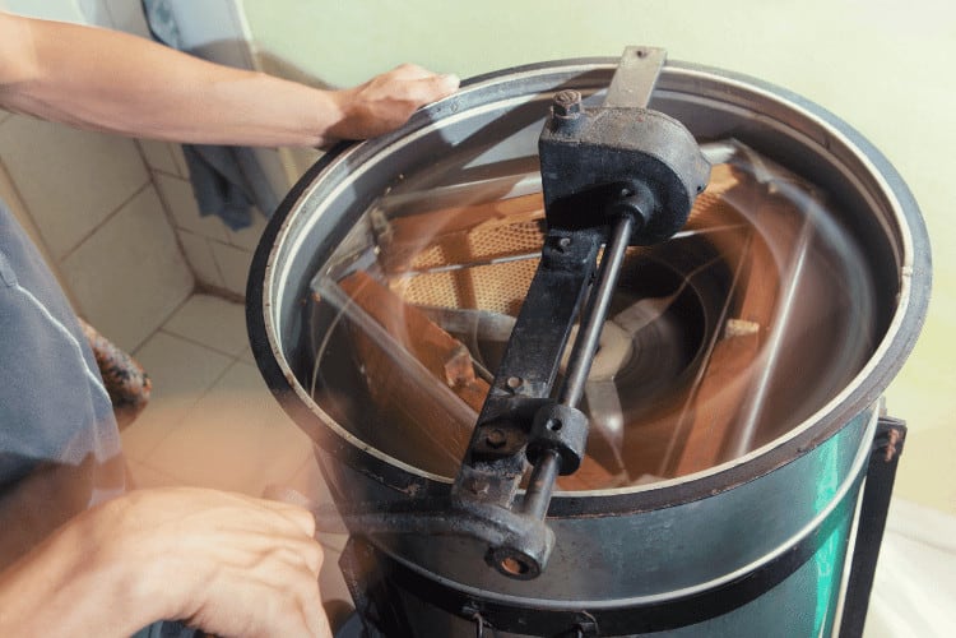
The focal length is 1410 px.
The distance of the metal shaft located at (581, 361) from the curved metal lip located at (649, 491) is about 0.116 meters.
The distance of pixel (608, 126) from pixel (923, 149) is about 0.426 meters.
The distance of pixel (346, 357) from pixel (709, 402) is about 0.337 meters.
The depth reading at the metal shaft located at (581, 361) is 1.069 meters.
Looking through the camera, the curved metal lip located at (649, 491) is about 1.088 meters away.
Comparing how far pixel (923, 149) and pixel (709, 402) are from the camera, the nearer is pixel (709, 402).
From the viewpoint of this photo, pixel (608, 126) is 1.148 meters away.
